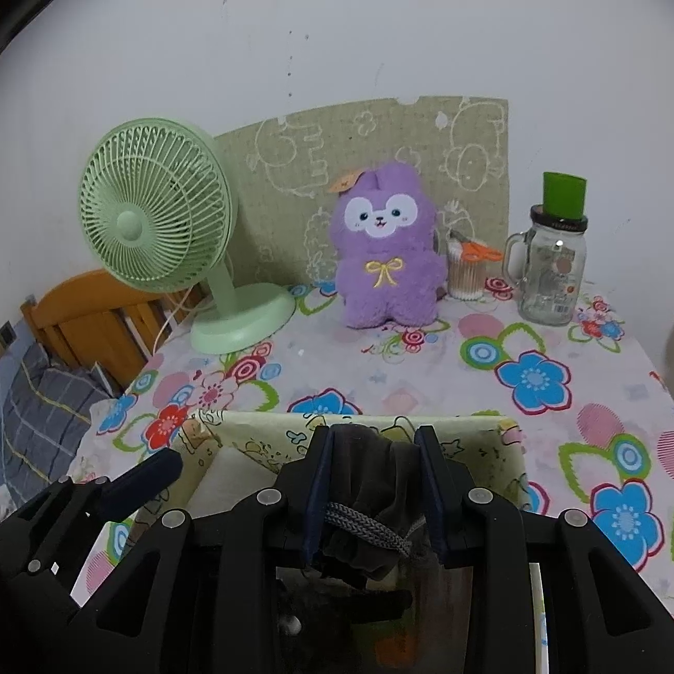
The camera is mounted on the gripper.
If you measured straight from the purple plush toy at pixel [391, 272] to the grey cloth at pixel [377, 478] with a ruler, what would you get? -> around 287 millimetres
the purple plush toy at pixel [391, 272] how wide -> around 118 millimetres
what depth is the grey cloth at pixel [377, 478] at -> around 110 millimetres
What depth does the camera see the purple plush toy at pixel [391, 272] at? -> around 359 millimetres
